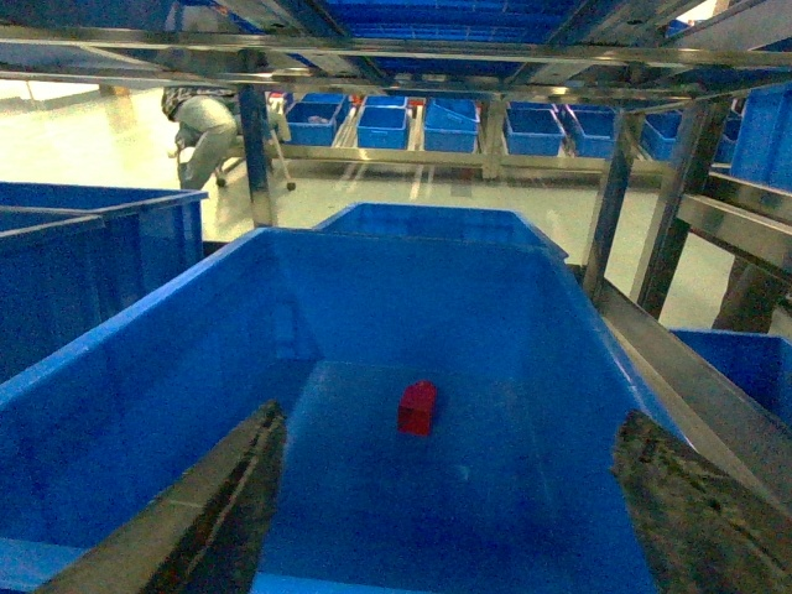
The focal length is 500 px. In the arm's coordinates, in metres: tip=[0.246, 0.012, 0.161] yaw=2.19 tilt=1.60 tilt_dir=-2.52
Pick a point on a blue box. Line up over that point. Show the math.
Blue box: pixel (139, 380)
Going straight down, the gripper lands: below the image
Gap right in the image ~ -0.185 m
Gap up in the image ~ 0.182 m
Image right, in the arm's axes = (cos(yaw), sin(yaw)) = (cos(2.19), sin(2.19)) = (-0.580, 0.814)
Image up, in the arm's axes = (-sin(yaw), cos(yaw)) = (-0.814, -0.580)
Move = gap right * image right + gap up * image up = -0.185 * (-0.580, 0.814) + 0.182 * (-0.814, -0.580) = (-0.041, -0.256) m
Target = tip + move = (0.246, 0.012) + (-0.041, -0.256) = (0.205, -0.244) m
Distance to move = sqrt((-0.041)**2 + (-0.256)**2) = 0.259 m
Lined up already (within 0.02 m)? 0.259 >= 0.02, so no
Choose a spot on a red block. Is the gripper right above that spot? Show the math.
Red block: pixel (416, 407)
Going straight down, the gripper lands: below the image
Gap right in the image ~ 0.002 m
Gap up in the image ~ 0.303 m
Image right, in the arm's axes = (cos(yaw), sin(yaw)) = (cos(2.19), sin(2.19)) = (-0.580, 0.814)
Image up, in the arm's axes = (-sin(yaw), cos(yaw)) = (-0.814, -0.580)
Move = gap right * image right + gap up * image up = 0.002 * (-0.580, 0.814) + 0.303 * (-0.814, -0.580) = (-0.248, -0.174) m
Target = tip + move = (0.246, 0.012) + (-0.248, -0.174) = (-0.002, -0.162) m
Distance to move = sqrt((-0.248)**2 + (-0.174)**2) = 0.303 m
Lined up (within 0.02 m)? 0.303 >= 0.02, so no
